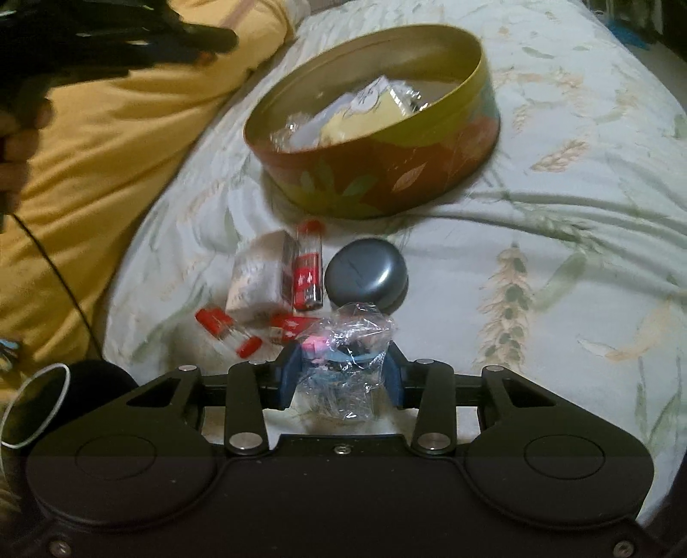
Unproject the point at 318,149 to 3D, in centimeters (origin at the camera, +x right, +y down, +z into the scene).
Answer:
(-1.7, -8.7, 22.0)

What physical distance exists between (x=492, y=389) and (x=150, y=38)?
198mm

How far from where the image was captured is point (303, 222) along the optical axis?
0.984 feet

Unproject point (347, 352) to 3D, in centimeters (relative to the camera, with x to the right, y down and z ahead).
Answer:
(0.2, 3.4, 12.6)

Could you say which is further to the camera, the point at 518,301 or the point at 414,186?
the point at 414,186

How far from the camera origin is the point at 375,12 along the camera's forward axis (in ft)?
2.003

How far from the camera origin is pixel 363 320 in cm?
13.4

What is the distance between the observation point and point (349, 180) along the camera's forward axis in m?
0.242

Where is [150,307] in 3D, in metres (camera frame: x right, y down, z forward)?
(-0.225, 0.046, 0.326)

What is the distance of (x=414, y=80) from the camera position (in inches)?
14.29

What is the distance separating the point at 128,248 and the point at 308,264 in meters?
0.334

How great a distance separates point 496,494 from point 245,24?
0.797 meters

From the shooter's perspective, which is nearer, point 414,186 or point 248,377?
point 248,377

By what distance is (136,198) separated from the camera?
407mm

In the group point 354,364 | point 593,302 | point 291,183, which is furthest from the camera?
point 291,183

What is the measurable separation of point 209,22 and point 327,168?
0.559 m

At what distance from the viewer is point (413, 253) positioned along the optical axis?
0.233 meters

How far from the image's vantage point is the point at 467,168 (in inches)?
9.76

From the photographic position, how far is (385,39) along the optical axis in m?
0.341

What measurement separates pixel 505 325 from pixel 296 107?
372mm

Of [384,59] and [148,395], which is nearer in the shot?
[148,395]

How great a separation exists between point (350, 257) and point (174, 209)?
331 mm

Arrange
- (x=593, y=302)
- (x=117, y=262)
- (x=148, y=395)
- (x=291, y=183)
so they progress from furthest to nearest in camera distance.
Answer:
(x=117, y=262) > (x=291, y=183) > (x=593, y=302) > (x=148, y=395)
